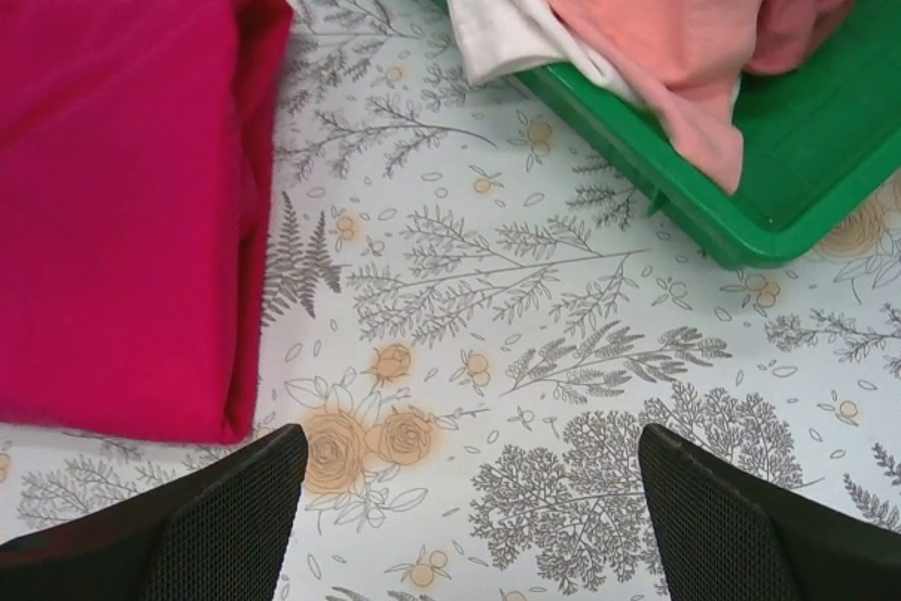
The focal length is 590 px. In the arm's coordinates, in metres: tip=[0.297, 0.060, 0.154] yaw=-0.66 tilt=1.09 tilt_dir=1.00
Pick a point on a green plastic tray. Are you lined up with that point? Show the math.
Green plastic tray: pixel (827, 127)
Going straight down, the gripper lands at: (520, 463)
Error right in the image ≈ 0.157 m
Error up in the image ≈ 0.166 m
Image right, in the arm's axes = (cos(yaw), sin(yaw)) = (cos(-0.66), sin(-0.66)) = (0.790, -0.613)
Image up, in the arm's axes = (-sin(yaw), cos(yaw)) = (0.613, 0.790)
Move = error right × image right + error up × image up = 0.157 × (0.790, -0.613) + 0.166 × (0.613, 0.790) = (0.226, 0.035) m
Goal = tip + move = (0.297, 0.060) + (0.226, 0.035) = (0.523, 0.095) m
Distance to move = √(0.226² + 0.035²) = 0.229 m
Lined up (within 0.02 m)? 0.229 ≥ 0.02, so no
